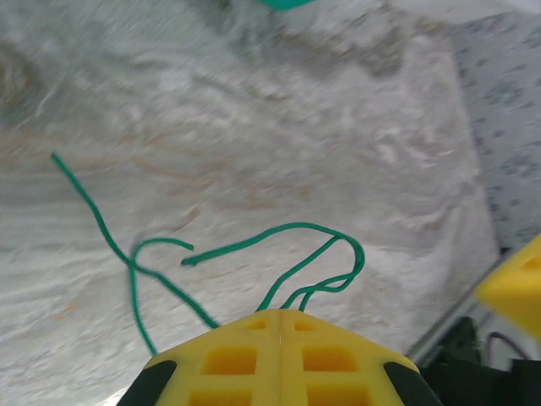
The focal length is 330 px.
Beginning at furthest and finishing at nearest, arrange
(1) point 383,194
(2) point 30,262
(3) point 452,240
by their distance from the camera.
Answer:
(3) point 452,240
(1) point 383,194
(2) point 30,262

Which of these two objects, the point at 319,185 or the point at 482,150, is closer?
the point at 319,185

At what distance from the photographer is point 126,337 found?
0.599 ft

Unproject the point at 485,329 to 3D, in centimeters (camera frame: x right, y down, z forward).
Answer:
(28.9, 17.2, 44.9)

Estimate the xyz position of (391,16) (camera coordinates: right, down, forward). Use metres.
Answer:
(0.140, -0.224, 0.394)

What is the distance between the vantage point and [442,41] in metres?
0.47

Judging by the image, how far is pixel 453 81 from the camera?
479mm

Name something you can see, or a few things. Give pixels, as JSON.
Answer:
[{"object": "green cable", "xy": [254, 240]}]

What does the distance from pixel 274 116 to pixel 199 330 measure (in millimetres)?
167

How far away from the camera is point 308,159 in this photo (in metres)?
0.28

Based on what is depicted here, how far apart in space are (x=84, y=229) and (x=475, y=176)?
1.669 feet

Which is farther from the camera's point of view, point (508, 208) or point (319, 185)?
point (508, 208)

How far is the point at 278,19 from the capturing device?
0.28 meters

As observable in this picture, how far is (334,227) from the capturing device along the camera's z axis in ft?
0.96

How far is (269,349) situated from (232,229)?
16.6 centimetres

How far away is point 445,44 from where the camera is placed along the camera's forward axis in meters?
0.47

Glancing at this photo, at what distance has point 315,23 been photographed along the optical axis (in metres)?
0.31

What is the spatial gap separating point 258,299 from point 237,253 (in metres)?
0.04
